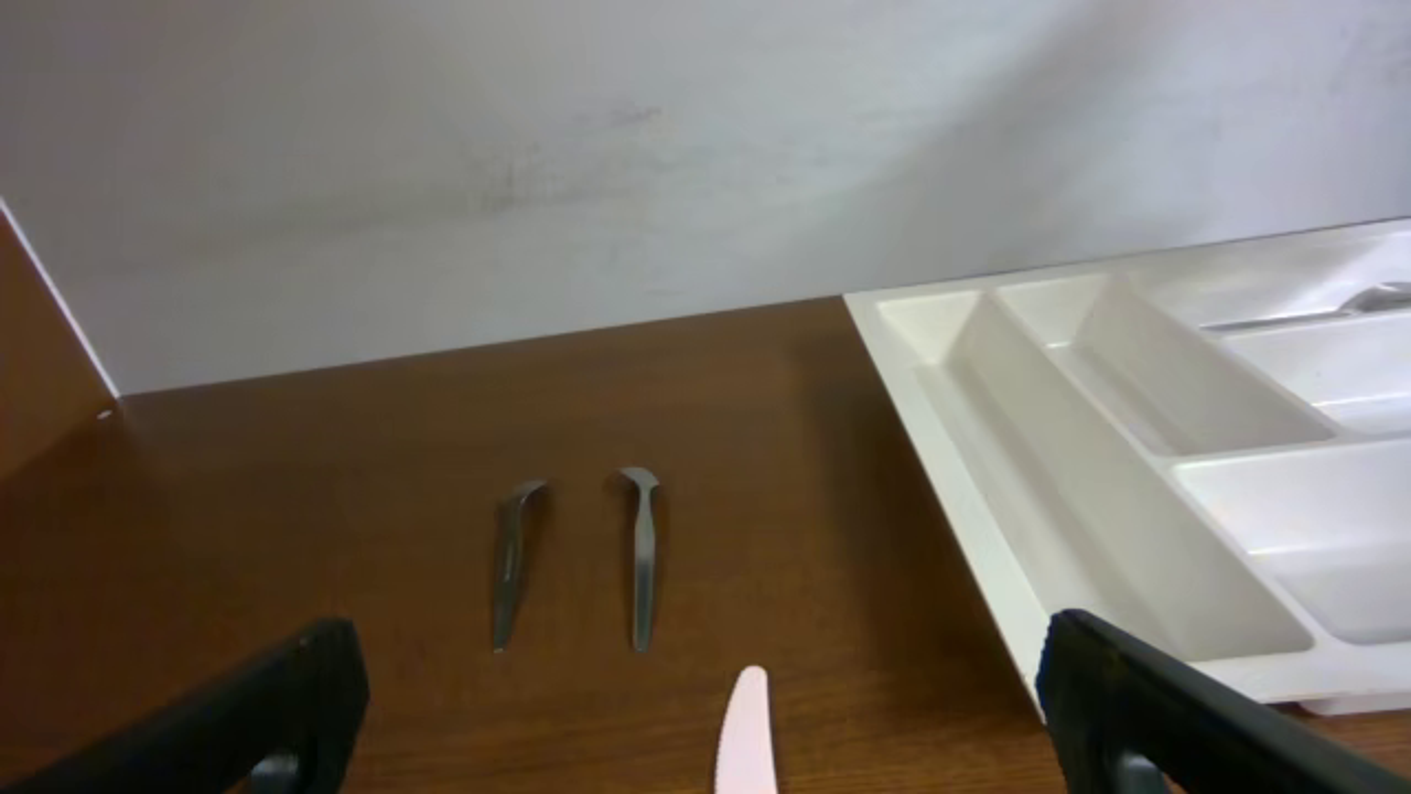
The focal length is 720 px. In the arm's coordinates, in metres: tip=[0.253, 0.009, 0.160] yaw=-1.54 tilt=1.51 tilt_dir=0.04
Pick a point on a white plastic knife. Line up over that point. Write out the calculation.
White plastic knife: at (746, 746)
Where the gripper would land: below the image
Gap right in the image ~ -0.008 m
Gap up in the image ~ 0.102 m
Image right, in the arm's axes = (cos(yaw), sin(yaw)) = (cos(-1.54), sin(-1.54)) = (0.031, -1.000)
Image up, in the arm's axes = (-sin(yaw), cos(yaw)) = (1.000, 0.031)
Move = gap right * image right + gap up * image up = -0.008 * (0.031, -1.000) + 0.102 * (1.000, 0.031) = (0.102, 0.011) m
New position = tip + move = (0.253, 0.009) + (0.102, 0.011) = (0.355, 0.020) m
Length of the move = sqrt(0.102**2 + 0.011**2) = 0.103 m
Lined up already (within 0.02 m)? 0.103 >= 0.02, so no
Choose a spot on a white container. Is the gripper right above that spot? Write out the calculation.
White container: at (1178, 530)
Where the gripper would land: below the image
Gap right in the image ~ 0.174 m
Gap up in the image ~ 0.159 m
Image right, in the arm's axes = (cos(yaw), sin(yaw)) = (cos(-1.54), sin(-1.54)) = (0.031, -1.000)
Image up, in the arm's axes = (-sin(yaw), cos(yaw)) = (1.000, 0.031)
Move = gap right * image right + gap up * image up = 0.174 * (0.031, -1.000) + 0.159 * (1.000, 0.031) = (0.164, -0.169) m
New position = tip + move = (0.253, 0.009) + (0.164, -0.169) = (0.417, -0.160) m
Length of the move = sqrt(0.164**2 + (-0.169)**2) = 0.235 m
Lined up (within 0.02 m)? 0.235 >= 0.02, so no
